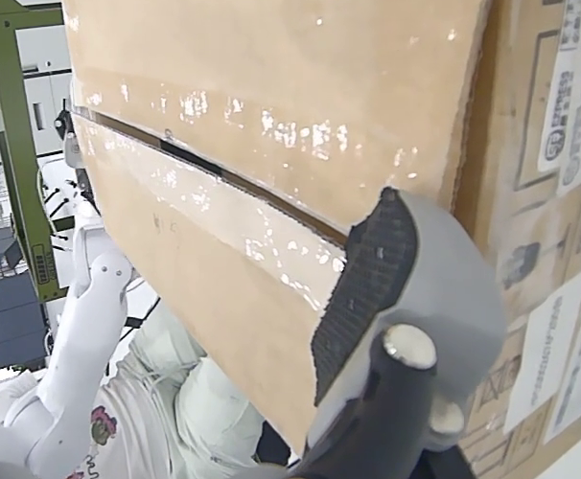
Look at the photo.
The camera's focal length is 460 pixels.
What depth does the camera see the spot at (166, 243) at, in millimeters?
260
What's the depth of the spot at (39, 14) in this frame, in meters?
0.728
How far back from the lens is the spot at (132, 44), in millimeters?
207
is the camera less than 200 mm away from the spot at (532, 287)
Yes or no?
yes
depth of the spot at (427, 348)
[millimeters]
85
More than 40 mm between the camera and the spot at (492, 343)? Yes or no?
yes
